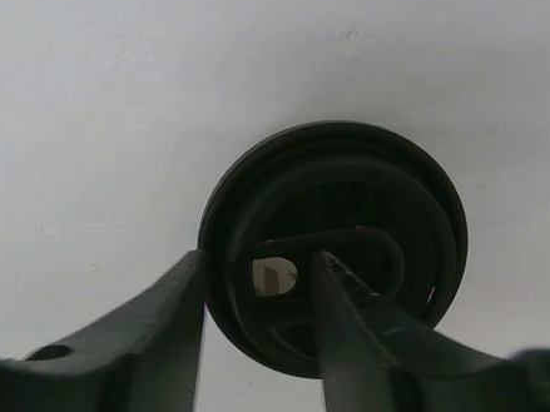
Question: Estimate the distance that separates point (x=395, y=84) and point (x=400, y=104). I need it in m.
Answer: 0.010 m.

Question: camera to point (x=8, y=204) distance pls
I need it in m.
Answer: 0.240 m.

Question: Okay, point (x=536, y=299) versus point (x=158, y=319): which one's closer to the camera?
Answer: Point (x=158, y=319).

